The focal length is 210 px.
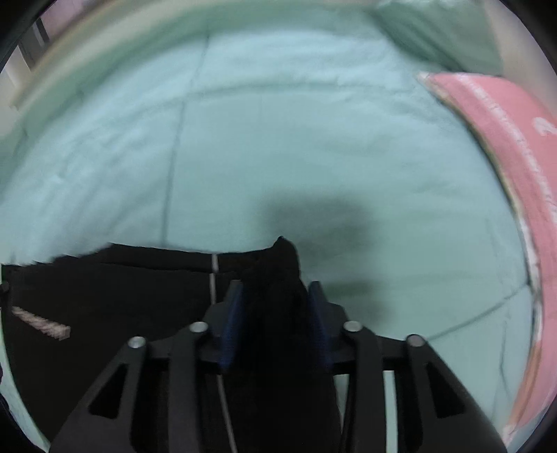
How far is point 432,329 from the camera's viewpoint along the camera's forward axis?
0.525ft

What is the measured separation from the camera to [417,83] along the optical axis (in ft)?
0.83

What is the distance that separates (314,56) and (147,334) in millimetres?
480

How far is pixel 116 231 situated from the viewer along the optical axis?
0.681ft

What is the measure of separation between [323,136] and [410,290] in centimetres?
20.0

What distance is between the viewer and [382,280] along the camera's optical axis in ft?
0.60

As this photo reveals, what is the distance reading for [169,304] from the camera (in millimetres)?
163

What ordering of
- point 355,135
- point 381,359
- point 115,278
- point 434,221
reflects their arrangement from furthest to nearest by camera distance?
point 355,135
point 434,221
point 115,278
point 381,359

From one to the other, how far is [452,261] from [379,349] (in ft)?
0.66

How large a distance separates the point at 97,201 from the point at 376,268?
1.187 ft

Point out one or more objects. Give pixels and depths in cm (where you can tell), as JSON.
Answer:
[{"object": "mint green quilted bedcover", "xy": [278, 139], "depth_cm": 23.9}, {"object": "pink cloth", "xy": [515, 146]}, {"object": "green pillow", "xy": [445, 31]}, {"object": "garment", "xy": [104, 296], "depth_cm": 15.7}]

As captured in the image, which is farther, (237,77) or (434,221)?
(237,77)

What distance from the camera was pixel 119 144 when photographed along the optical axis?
255 millimetres

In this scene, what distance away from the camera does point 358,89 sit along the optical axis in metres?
0.27

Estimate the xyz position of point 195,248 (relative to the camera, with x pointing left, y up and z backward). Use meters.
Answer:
(0.080, -0.015, -0.198)

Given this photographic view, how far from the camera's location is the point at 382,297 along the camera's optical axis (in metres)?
0.18

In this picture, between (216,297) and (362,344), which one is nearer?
(362,344)

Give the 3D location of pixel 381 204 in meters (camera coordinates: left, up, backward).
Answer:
(-0.111, 0.031, -0.209)
